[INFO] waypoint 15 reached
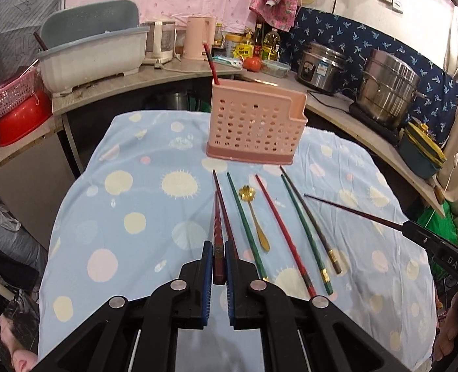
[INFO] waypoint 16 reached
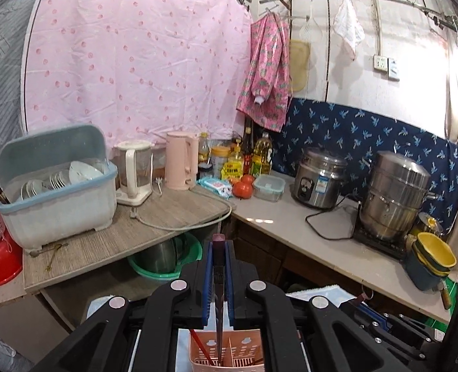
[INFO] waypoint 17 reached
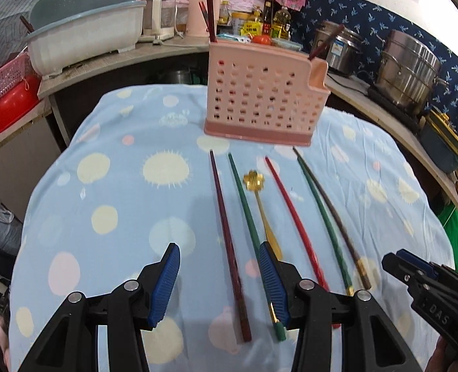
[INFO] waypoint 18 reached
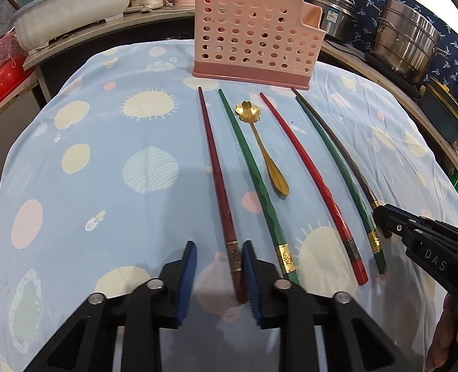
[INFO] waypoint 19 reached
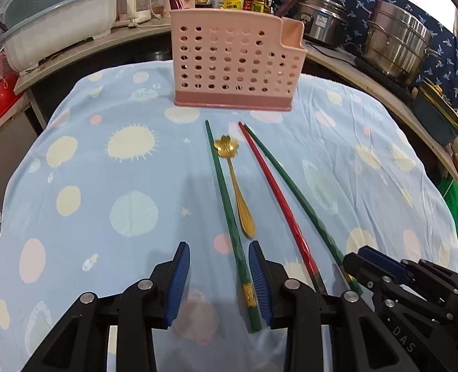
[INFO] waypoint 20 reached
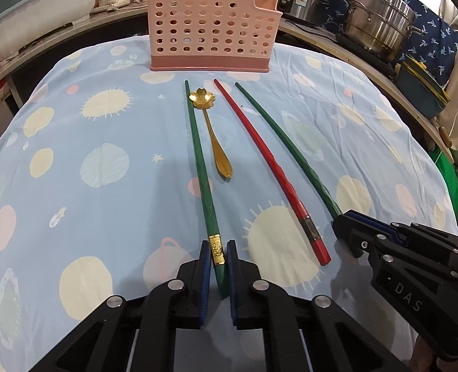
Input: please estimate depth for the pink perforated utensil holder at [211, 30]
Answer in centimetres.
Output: 21.0 centimeters.
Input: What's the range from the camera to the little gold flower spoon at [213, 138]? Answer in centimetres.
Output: 18.1 centimeters.
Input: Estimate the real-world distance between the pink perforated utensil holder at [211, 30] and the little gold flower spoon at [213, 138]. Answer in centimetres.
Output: 16.8 centimeters.
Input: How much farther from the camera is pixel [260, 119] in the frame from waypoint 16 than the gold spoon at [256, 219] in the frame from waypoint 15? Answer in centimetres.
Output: 89.0 centimeters.
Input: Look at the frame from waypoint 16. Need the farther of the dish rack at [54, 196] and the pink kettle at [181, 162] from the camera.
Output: The pink kettle.
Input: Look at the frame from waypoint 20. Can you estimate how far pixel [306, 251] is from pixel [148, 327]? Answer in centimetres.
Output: 11.8 centimeters.
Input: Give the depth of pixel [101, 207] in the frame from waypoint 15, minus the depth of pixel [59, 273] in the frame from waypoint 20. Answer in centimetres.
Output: 17.4 centimeters.
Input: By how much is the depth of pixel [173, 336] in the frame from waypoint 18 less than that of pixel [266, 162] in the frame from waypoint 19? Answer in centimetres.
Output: 13.4 centimeters.
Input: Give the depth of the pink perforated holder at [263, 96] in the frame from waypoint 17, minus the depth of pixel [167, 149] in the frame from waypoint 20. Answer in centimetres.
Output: 9.4 centimeters.
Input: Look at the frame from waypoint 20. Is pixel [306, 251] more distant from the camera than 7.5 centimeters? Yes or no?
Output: Yes.
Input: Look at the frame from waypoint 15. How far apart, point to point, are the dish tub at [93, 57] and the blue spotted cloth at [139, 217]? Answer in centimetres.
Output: 56.5 centimeters.
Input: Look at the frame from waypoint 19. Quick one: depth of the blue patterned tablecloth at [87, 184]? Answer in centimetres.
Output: 17.8 centimeters.
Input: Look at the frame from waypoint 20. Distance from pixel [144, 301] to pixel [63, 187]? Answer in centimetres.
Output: 13.0 centimeters.
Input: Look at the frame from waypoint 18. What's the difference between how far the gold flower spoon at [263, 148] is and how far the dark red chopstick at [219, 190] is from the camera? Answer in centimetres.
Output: 3.4 centimeters.
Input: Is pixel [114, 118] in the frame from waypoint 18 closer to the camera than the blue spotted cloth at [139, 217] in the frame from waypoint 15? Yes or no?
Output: Yes.
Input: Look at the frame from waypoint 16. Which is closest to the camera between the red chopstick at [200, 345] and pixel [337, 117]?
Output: The red chopstick at [200, 345].
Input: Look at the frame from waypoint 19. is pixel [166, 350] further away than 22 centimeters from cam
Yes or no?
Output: No.
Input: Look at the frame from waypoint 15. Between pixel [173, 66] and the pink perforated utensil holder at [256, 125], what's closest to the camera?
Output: The pink perforated utensil holder at [256, 125].
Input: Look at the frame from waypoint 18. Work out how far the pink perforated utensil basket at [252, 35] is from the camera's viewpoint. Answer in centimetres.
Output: 21.1 centimeters.
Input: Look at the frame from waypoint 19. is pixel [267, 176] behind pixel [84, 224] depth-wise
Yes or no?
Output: Yes.
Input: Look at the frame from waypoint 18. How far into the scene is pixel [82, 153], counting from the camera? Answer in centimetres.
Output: 15.5 centimeters.
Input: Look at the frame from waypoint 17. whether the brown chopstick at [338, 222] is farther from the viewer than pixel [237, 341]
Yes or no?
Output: Yes.
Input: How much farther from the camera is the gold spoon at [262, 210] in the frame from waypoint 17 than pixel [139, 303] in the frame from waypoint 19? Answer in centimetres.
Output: 16.8 centimeters.
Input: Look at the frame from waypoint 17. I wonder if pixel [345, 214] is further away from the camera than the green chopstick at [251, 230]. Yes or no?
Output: Yes.
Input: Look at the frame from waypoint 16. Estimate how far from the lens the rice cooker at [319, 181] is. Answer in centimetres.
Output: 84.2 centimeters.
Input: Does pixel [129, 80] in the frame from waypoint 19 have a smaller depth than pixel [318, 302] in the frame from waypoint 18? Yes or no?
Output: No.
